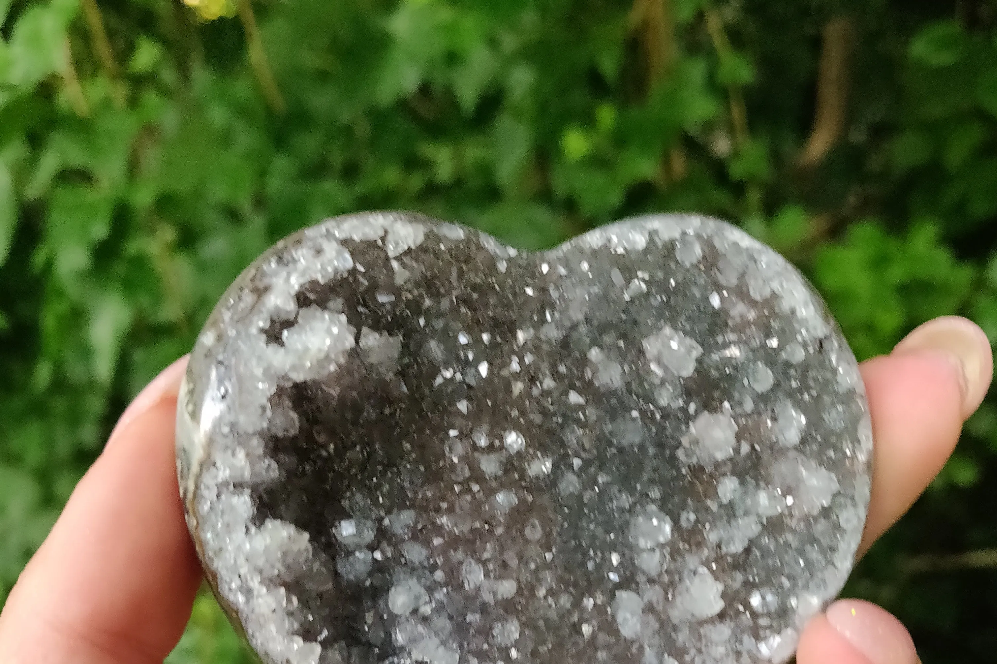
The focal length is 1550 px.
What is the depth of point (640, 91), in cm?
23.3
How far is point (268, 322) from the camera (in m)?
0.177
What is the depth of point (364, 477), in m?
0.185
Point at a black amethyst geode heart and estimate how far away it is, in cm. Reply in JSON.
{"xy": [525, 493], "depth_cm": 19.0}
